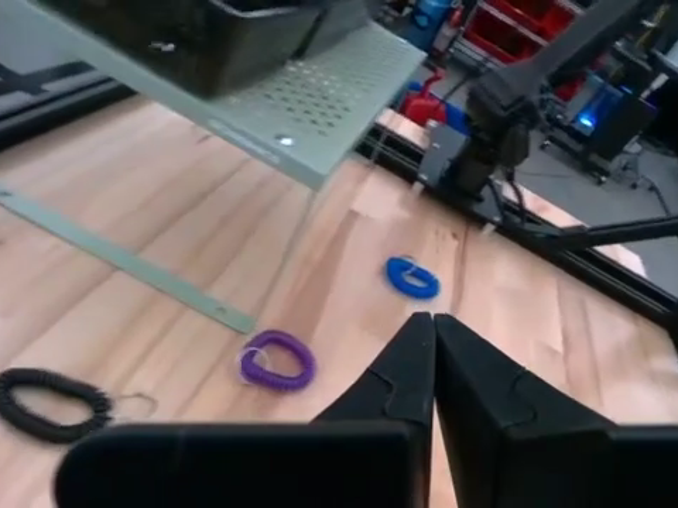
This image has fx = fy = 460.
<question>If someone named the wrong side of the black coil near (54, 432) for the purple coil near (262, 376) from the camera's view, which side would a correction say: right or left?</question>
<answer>right</answer>
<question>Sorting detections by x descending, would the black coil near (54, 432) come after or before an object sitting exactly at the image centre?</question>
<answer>after</answer>
